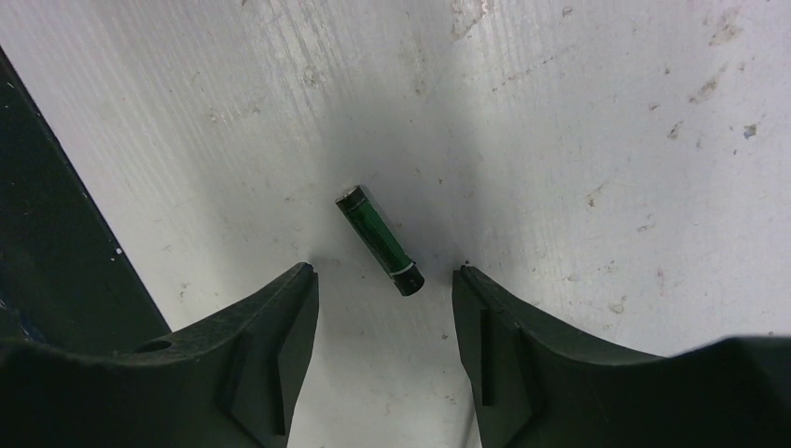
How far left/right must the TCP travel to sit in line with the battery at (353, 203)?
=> left 10 millimeters
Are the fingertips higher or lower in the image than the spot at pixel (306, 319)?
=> higher
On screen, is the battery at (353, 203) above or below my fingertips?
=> above
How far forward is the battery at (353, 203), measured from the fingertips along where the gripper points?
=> 9 millimeters
